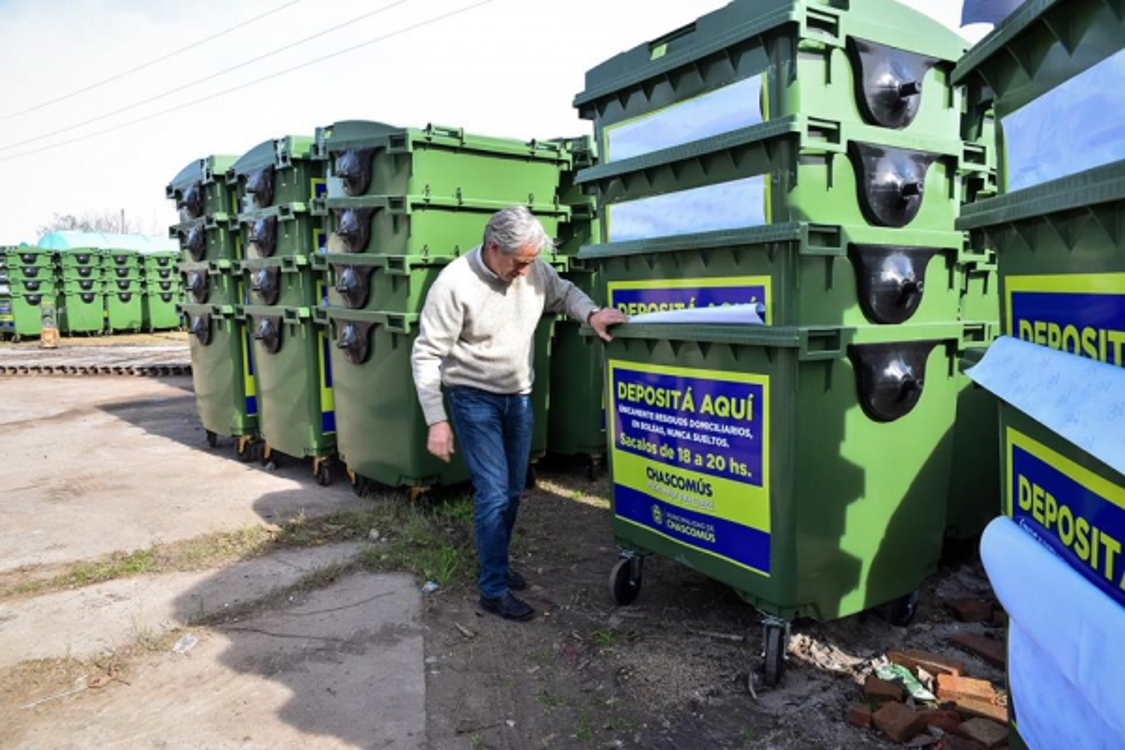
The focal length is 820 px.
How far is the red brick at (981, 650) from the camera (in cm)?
305.3
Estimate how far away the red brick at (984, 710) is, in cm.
258.0
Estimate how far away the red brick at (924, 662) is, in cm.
290.8
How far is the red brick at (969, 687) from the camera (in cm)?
268.9
